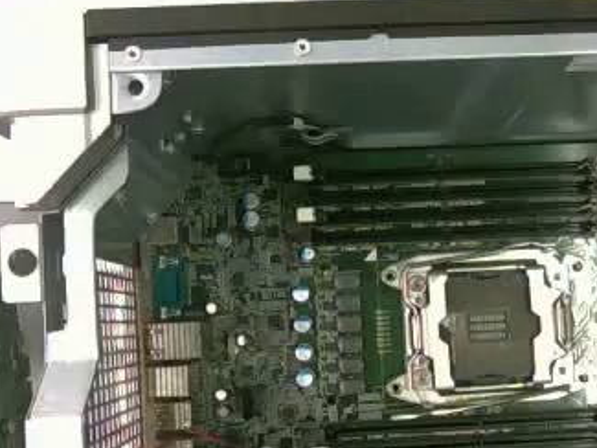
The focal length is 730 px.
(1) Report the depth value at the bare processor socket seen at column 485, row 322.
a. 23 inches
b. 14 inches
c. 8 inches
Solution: b
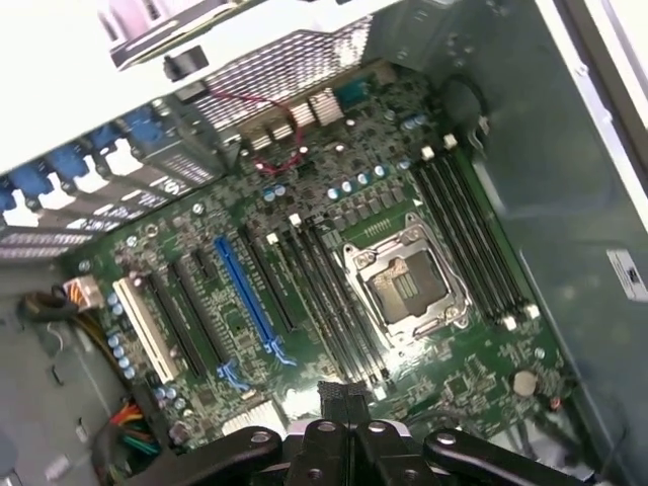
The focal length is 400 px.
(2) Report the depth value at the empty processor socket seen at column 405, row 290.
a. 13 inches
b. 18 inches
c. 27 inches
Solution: a
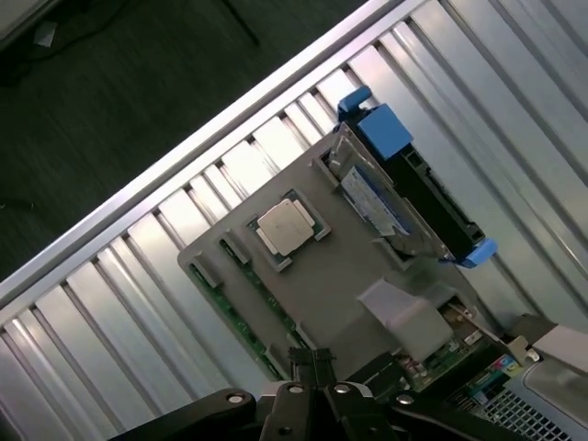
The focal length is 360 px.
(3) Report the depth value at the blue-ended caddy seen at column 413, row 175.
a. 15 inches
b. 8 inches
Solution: b
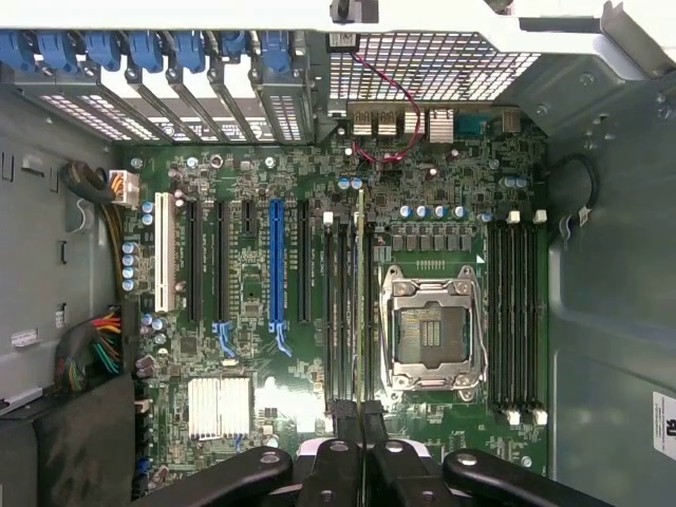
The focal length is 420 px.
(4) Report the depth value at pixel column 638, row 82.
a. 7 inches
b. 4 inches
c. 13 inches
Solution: a
